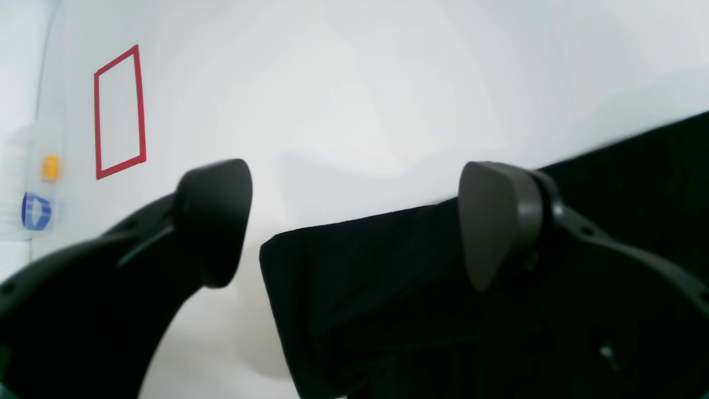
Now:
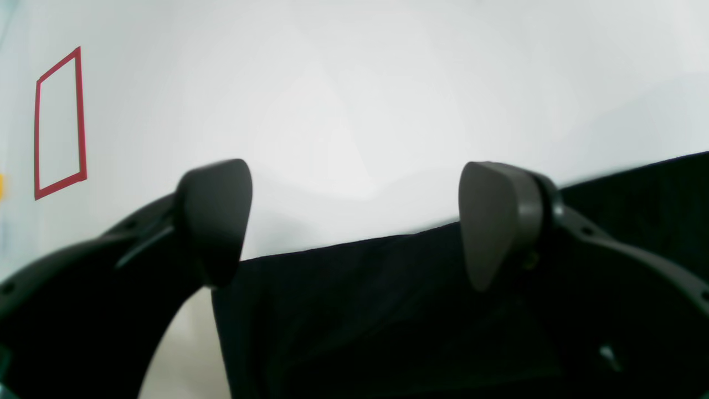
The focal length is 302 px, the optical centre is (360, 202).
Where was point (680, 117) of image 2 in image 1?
[692, 96]
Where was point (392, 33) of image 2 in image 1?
[422, 26]
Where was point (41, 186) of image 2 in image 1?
[102, 168]
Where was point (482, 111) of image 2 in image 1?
[504, 94]
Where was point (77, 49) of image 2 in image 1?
[135, 46]
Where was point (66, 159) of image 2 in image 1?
[127, 144]
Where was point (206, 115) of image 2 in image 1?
[251, 103]
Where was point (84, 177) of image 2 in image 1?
[143, 160]
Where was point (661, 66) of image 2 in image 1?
[674, 49]
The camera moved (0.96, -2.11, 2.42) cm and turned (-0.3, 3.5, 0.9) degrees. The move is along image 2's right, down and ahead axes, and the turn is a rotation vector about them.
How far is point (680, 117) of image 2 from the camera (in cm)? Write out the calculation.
In image 1: (692, 96)
Lens distortion: too large to triangulate
Estimated depth ≈ 16.7 cm
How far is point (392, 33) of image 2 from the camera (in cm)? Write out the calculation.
In image 1: (422, 26)
Lens distortion: small
Corrected for the turn = (422, 26) rotated by (0.3, -3.5, -0.9) degrees = (400, 25)
Disparity in x = 400 − 392 = 8 px, too small to triangulate
Estimated depth ≈ 22.6 cm
